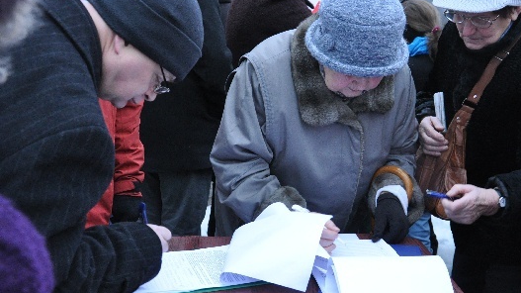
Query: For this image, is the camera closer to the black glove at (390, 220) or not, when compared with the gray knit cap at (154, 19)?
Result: nope
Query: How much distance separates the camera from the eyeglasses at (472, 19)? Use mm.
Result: approx. 2467 mm
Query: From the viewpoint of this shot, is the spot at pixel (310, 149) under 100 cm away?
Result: nope
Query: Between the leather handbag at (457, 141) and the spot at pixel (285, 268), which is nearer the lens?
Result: the spot at pixel (285, 268)
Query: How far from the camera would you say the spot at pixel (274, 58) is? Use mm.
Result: approx. 2388 mm
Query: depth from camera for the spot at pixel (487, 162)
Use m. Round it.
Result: approx. 2.55 m
